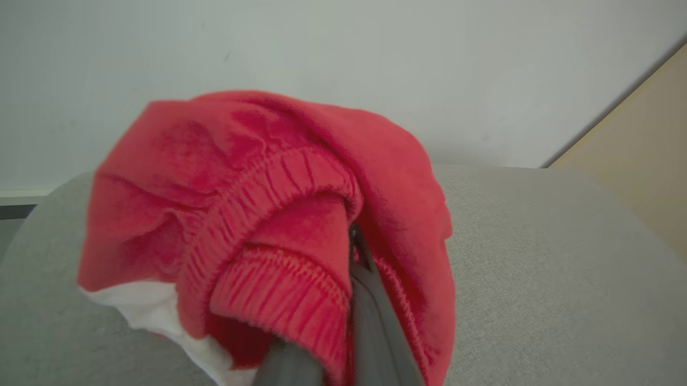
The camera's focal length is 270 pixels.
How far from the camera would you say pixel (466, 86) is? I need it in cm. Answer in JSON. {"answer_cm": 47.5}
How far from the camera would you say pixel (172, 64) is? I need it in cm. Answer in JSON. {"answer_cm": 32.5}
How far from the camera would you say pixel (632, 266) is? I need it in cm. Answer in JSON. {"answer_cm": 31.2}
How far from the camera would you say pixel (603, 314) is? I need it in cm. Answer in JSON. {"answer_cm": 23.4}
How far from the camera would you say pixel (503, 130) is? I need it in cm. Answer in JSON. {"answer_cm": 58.9}
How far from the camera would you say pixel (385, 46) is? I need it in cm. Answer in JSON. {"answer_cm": 38.4}
